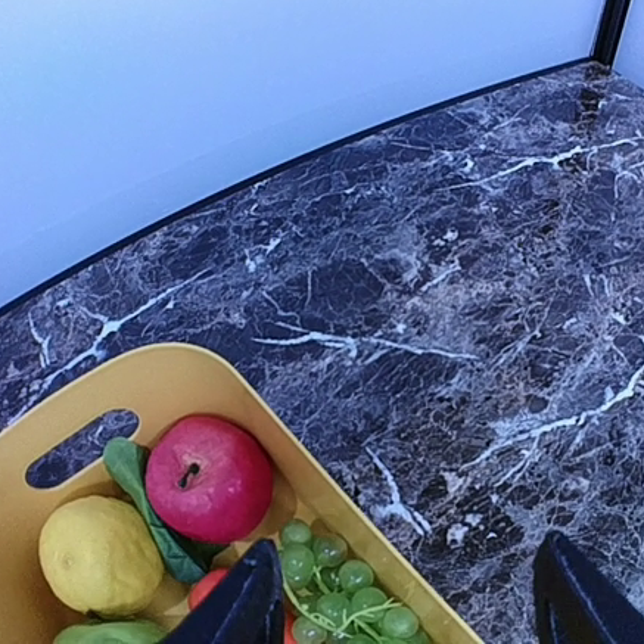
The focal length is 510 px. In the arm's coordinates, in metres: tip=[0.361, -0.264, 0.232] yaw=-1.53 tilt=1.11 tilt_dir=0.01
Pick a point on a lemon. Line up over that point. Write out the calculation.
Lemon: pixel (102, 562)
Spot straight below the gripper: (393, 608)
Error right in the image ≈ -0.154 m
Error up in the image ≈ 0.007 m
Image right, in the arm's axes = (cos(yaw), sin(yaw)) = (cos(-1.53), sin(-1.53)) = (0.041, -0.999)
Image up, in the arm's axes = (-sin(yaw), cos(yaw)) = (0.999, 0.041)
Move = error right * image right + error up * image up = -0.154 * (0.041, -0.999) + 0.007 * (0.999, 0.041) = (0.001, 0.154) m
Target = tip + move = (0.361, -0.264) + (0.001, 0.154) = (0.362, -0.110) m
Distance to move = sqrt(0.001^2 + 0.154^2) = 0.154 m
Lined up before moving (within 0.02 m)? 0.154 >= 0.02, so no
